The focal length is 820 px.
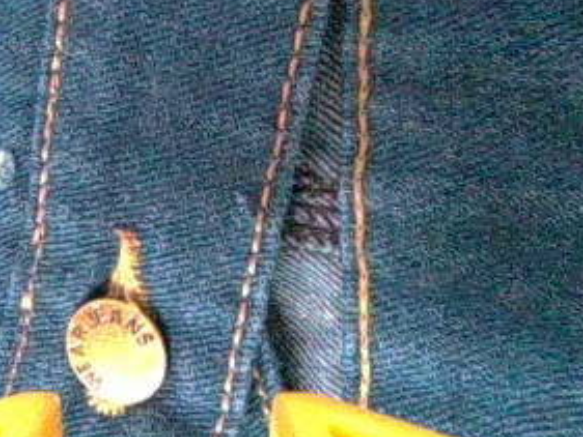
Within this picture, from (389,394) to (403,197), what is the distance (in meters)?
0.028

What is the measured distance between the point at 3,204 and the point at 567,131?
8.3 cm

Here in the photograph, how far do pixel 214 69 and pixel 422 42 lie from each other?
0.028m

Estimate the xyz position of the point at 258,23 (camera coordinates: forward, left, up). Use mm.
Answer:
(108, 4, 26)

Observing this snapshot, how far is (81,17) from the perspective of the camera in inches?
4.52

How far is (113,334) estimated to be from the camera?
12.4cm

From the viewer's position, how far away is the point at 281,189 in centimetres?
11.3

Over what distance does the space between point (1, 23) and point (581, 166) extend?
0.085 metres

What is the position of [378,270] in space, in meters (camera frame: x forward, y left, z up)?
(0.115, -0.011, -0.007)

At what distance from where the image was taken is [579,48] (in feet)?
0.322

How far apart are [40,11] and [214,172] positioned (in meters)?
0.037

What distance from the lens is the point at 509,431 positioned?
115 millimetres

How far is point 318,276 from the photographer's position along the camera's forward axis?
0.122 metres

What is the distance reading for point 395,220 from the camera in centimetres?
11.2

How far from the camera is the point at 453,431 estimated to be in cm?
11.7

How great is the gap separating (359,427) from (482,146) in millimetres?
40

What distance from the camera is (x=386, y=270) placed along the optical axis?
0.114 metres

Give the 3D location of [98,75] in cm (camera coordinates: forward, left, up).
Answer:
(11.6, 2.8, 2.1)
